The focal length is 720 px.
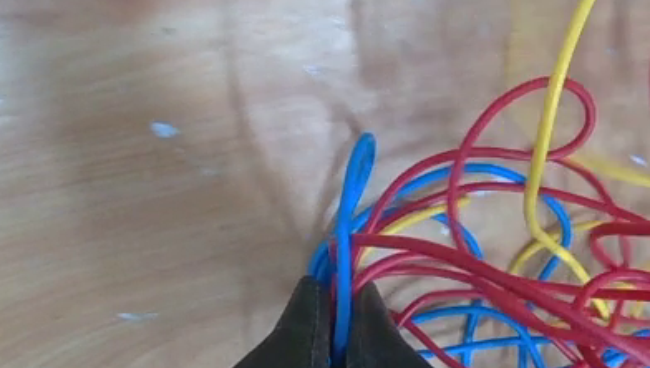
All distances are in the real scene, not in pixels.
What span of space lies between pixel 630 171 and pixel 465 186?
4.3 cm

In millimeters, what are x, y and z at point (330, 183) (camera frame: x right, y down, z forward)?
(1, 0, 144)

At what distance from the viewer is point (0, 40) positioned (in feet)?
0.388

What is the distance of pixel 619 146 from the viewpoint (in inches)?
6.31

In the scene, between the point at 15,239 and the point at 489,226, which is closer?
the point at 15,239

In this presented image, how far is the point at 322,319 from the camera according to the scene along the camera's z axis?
11.6 cm

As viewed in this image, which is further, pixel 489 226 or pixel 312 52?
pixel 489 226

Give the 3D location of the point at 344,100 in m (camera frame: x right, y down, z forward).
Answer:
(0.004, -0.016, 0.138)

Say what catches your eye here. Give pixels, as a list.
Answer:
- blue cable [342,231]

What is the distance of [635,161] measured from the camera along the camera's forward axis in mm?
163

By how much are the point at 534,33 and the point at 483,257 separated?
0.051m

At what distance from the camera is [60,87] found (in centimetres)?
12.3

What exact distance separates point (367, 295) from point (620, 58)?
76mm

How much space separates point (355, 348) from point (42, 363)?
0.245ft

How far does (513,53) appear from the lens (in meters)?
0.144

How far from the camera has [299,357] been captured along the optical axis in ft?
0.320

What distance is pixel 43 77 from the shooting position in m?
0.122
